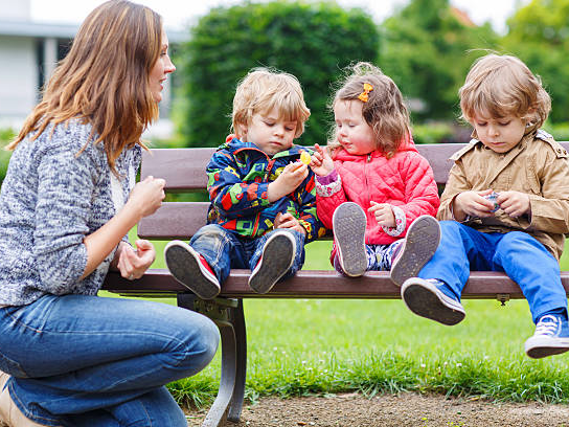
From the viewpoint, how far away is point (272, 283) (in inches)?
90.0

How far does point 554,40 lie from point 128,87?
154 ft

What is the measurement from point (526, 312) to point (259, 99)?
10.6ft

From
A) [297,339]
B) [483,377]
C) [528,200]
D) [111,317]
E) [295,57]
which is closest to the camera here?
[111,317]

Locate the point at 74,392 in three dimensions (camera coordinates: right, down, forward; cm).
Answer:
(-64, 54, 220)

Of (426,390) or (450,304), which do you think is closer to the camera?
(450,304)

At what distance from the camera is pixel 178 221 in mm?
3202

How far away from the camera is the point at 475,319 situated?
5.01 meters

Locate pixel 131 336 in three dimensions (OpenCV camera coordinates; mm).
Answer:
(-446, 358, 2114)

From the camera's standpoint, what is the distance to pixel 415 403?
10.8 feet

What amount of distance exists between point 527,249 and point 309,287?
2.47 feet

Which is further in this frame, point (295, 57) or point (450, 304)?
point (295, 57)

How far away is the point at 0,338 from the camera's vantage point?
2127mm

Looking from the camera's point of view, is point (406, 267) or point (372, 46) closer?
point (406, 267)

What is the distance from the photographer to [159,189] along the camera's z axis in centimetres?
228

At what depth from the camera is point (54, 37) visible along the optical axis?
23821mm

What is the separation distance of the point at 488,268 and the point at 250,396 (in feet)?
4.31

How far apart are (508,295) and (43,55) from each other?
80.8 ft

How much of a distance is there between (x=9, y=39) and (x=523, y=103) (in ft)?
79.3

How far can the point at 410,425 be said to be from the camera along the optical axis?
303 cm

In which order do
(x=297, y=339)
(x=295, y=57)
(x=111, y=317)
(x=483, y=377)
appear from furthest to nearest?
1. (x=295, y=57)
2. (x=297, y=339)
3. (x=483, y=377)
4. (x=111, y=317)

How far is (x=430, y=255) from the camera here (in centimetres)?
233

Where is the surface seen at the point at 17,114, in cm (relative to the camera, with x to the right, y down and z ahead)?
(-869, -321, 2358)
